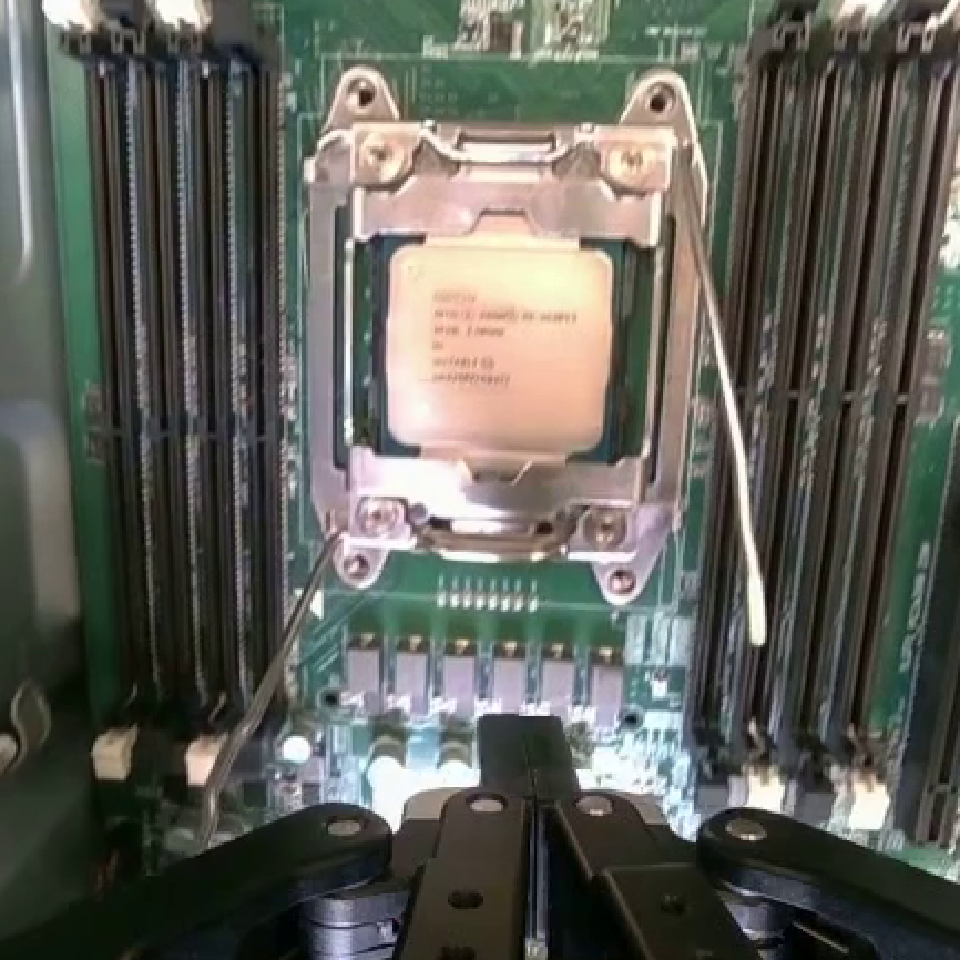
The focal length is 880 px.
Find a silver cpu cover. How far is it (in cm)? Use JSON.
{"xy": [504, 213], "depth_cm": 16.2}
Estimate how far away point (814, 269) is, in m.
0.162
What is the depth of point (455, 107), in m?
0.165
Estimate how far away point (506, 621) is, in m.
0.186
